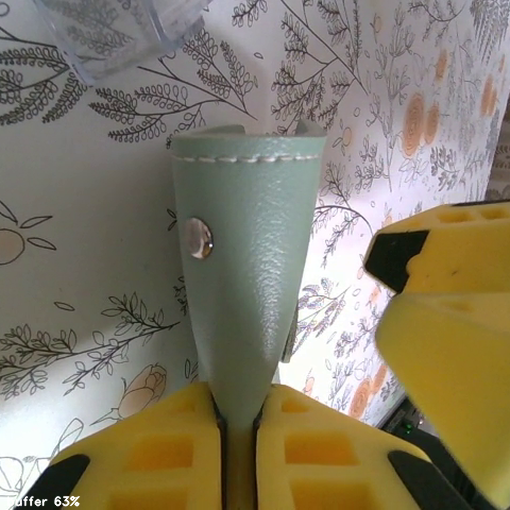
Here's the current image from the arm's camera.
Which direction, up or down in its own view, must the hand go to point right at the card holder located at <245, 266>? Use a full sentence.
In the camera picture, the jaws need to travel toward the card holder located at <245, 266> by going up.
